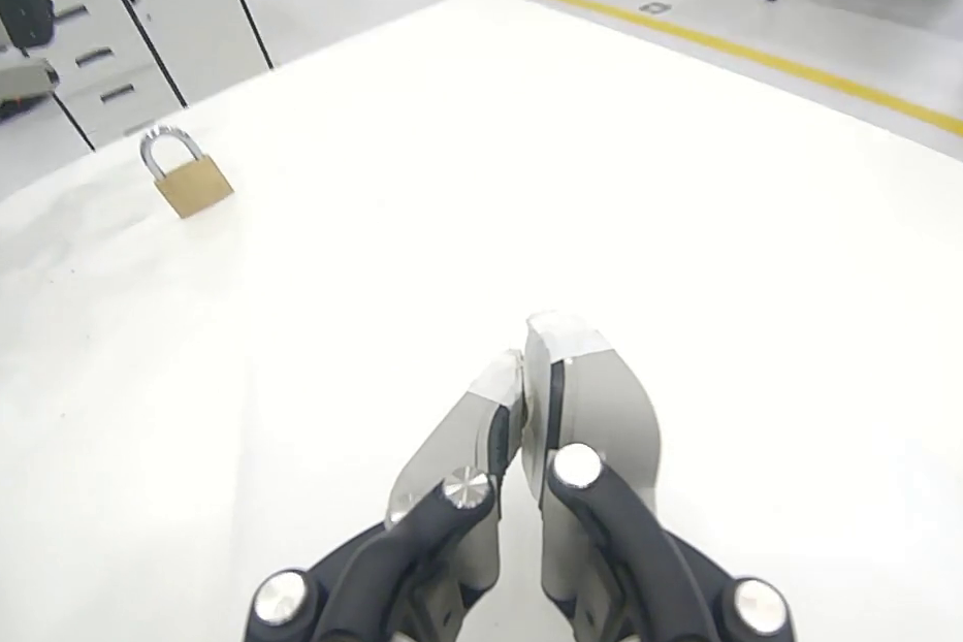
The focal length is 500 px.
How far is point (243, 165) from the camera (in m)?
0.43
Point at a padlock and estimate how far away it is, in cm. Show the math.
Position in the image: (196, 185)
Opposite edges: (156, 184), (203, 153)
Span in pixels = √((203 − 156)² + (184 − 153)²) = 56 px
Actual span ≈ 4.2 cm
Distance = focal length × actual span ÷ span in pixels = 500 × 4.2 ÷ 56 = 37.5 cm
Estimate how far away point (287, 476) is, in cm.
22.8
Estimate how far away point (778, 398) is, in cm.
20.8
